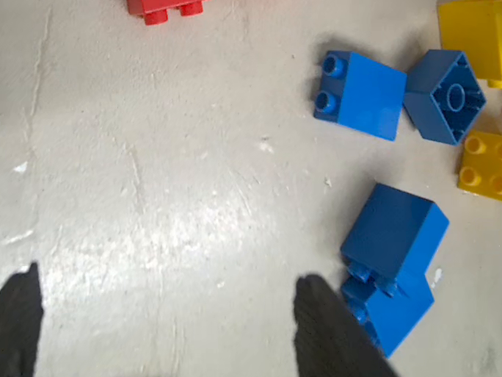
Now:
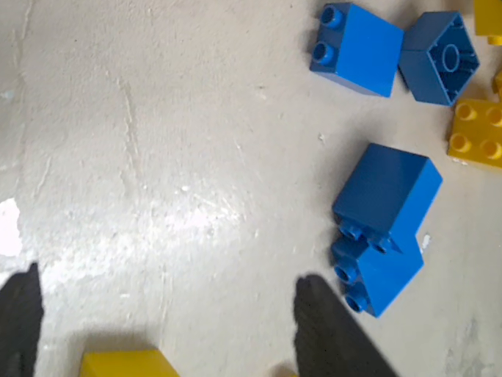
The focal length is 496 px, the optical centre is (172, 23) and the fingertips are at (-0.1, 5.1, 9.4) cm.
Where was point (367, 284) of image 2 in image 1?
[376, 325]
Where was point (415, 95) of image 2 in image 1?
[421, 133]
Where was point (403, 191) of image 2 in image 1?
[409, 234]
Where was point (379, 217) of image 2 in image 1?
[386, 260]
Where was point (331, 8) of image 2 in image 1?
[332, 57]
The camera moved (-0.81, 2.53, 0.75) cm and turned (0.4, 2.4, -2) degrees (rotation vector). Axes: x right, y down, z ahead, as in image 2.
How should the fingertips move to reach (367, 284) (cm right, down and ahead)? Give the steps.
Same point in image 1: (376, 325)
Lens distortion: small
With the camera's turn undone = (376, 325) rotated by (-0.4, -2.4, 2) degrees = (342, 331)
Parallax in y = 331 - 284 = 47 px
Pixels from centre = 331 - 23 = 308 px
Depth = (focal length · move down - pixels from centre · move ahead) / parallax = (496 · 2.53 - 308 · 0.75) / 47 = (1254.88 - 231) / 47 = 1023.88 / 47 = 21.8 cm
Right of the camera ≈ 8.6 cm
Down from the camera ≈ 10.7 cm
Offset = (right, down, depth) - fingertips = (8.6, 10.7, 21.8) - (-0.1, 5.1, 9.4) = (8.7, 5.6, 12.4) cm
If I closed now, would that point be between the fingertips? no
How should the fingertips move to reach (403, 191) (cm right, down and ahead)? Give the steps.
Same point in image 1: (409, 234)
Lens distortion: small
With the camera's turn undone = (409, 234) rotated by (-0.4, -2.4, 2) degrees = (377, 242)
Parallax in y = 242 - 191 = 51 px
Pixels from centre = 242 - 23 = 219 px
Depth = (focal length · move down - pixels from centre · move ahead) / parallax = (496 · 2.53 - 219 · 0.75) / 51 = (1254.88 - 164.25) / 51 = 1090.63 / 51 = 21.4 cm
Right of the camera ≈ 10.0 cm
Down from the camera ≈ 6.8 cm
Offset = (right, down, depth) - fingertips = (10.0, 6.8, 21.4) - (-0.1, 5.1, 9.4) = (10.1, 1.7, 12.0) cm
If I closed now, would that point be between the fingertips? no
